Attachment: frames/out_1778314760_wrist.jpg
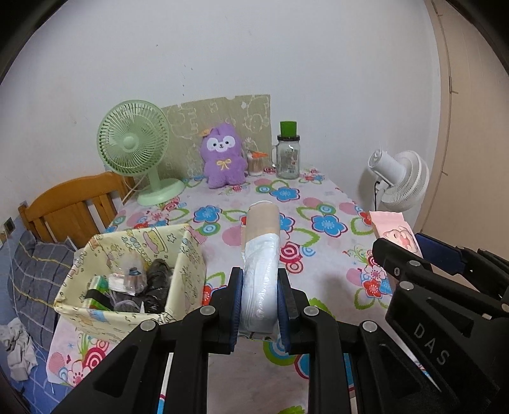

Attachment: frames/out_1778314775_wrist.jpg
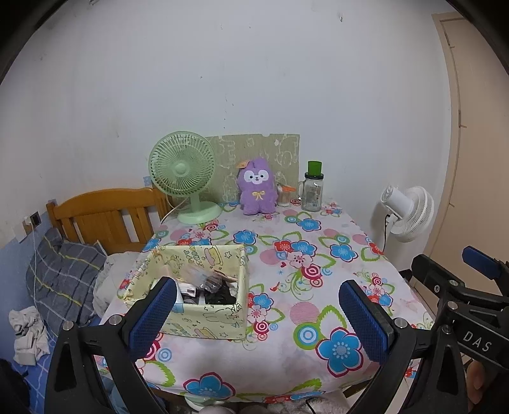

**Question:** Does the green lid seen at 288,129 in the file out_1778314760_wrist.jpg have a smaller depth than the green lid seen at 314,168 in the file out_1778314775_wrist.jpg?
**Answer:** yes

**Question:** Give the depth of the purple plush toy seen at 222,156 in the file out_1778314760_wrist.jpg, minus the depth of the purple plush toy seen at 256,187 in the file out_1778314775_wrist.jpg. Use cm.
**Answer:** -12.8 cm

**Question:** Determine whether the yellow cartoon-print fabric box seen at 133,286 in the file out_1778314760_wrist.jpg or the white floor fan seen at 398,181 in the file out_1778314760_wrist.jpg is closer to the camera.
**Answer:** the yellow cartoon-print fabric box

